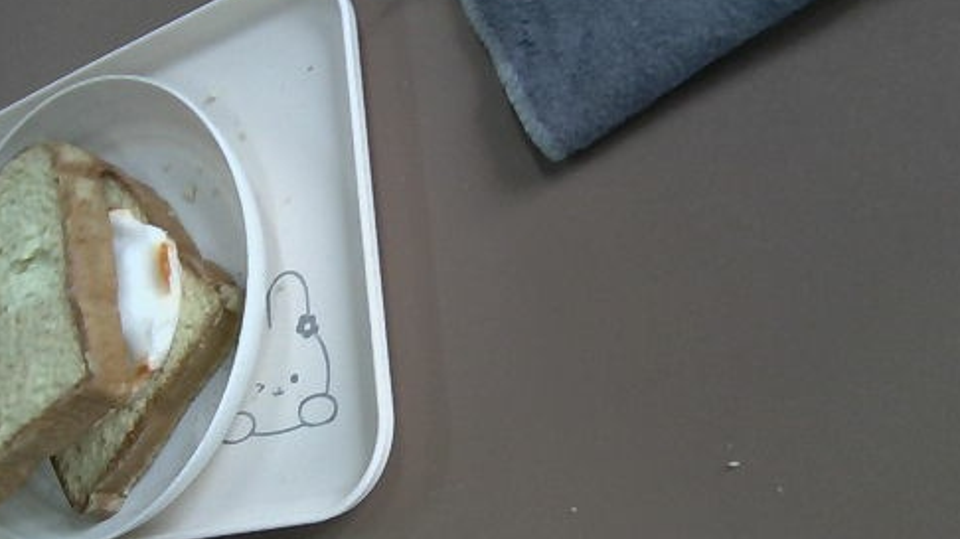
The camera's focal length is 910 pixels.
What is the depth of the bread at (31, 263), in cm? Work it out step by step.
Actual size ≈ 13.7 cm
Edge pixels: (29, 473), (33, 146)
Size in the image = √((33 − 29)² + (473 − 146)²) = 327 px
Distance from the camera = focal length × actual size ÷ size in the image = 910 × 13.7 ÷ 327 = 38.1 cm
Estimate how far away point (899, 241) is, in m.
0.256
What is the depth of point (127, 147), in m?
0.422
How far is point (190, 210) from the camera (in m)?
0.397
